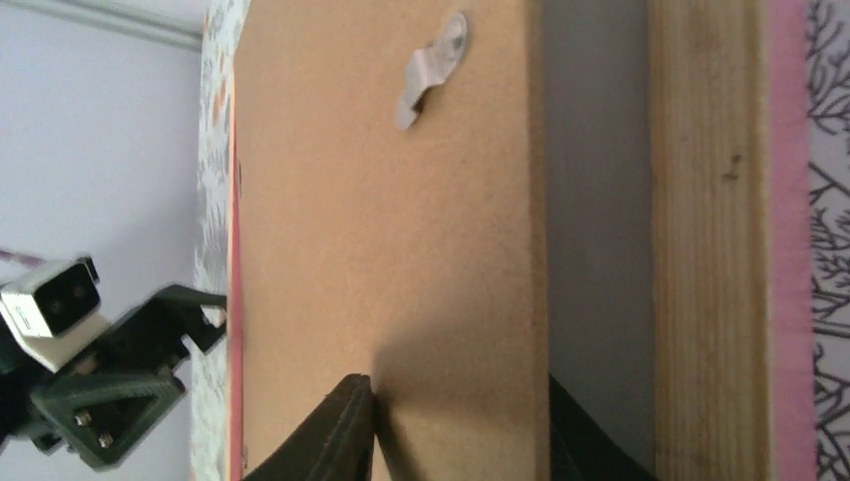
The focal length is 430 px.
Depth-wise, along the approach, the metal clip lies in front of the fingers by 1.8 cm.
The gripper is lined up with the metal clip once it moves 0.1 cm to the left and 6.8 cm up.
